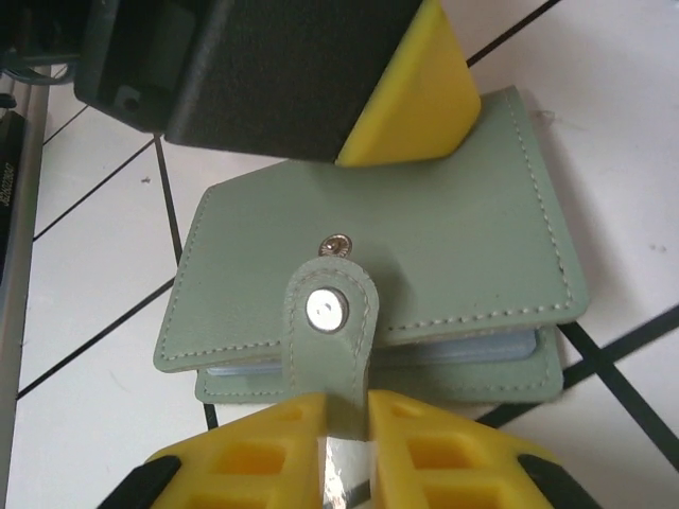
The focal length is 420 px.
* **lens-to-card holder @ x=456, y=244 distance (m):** 0.096
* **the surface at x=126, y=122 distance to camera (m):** 0.088
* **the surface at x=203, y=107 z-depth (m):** 0.080
